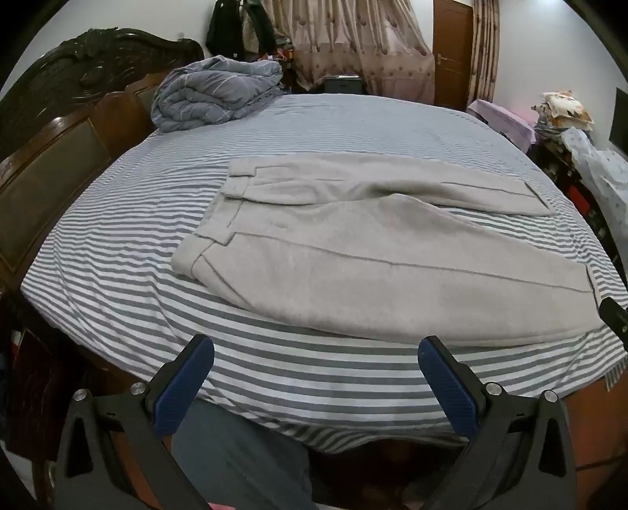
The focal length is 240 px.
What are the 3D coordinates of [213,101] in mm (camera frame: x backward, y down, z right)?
(-849, -742, -462)

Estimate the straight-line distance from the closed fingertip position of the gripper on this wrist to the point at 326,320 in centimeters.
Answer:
13.3

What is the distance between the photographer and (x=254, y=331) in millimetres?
261

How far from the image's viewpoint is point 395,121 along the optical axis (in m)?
0.754

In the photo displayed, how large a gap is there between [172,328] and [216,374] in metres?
0.087

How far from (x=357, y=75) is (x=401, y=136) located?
115.73 inches

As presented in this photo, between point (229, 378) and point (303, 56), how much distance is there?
372.9 cm

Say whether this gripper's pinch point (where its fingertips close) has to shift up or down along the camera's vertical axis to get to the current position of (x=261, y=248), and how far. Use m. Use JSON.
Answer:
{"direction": "up", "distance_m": 0.056}

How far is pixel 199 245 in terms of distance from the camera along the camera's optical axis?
322 millimetres

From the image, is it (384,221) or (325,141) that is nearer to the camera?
(384,221)

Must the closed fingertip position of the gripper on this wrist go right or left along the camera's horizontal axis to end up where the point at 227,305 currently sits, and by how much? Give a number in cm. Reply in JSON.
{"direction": "left", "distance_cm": 10.6}

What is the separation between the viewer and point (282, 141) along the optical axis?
1.955 ft

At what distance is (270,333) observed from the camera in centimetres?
25.9

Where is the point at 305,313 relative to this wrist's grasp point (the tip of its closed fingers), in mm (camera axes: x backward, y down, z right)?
(-135, 20, -9)

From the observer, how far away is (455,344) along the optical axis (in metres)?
0.237

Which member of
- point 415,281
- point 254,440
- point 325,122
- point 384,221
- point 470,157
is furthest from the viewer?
point 325,122

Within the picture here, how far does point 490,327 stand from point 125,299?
517mm

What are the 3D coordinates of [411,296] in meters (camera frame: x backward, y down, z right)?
(-0.272, 0.039, 0.117)

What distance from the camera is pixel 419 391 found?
214 millimetres

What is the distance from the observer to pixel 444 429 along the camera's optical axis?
7.65 inches

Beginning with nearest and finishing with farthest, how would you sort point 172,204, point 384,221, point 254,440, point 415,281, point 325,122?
point 254,440 < point 415,281 < point 384,221 < point 172,204 < point 325,122

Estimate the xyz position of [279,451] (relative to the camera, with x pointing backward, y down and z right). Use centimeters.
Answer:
(-22.0, 22.1, -4.1)

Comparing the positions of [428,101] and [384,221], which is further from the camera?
[428,101]

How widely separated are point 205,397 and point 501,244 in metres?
0.482

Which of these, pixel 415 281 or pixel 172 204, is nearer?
pixel 415 281

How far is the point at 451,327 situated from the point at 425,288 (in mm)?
59

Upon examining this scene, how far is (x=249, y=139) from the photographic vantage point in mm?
626
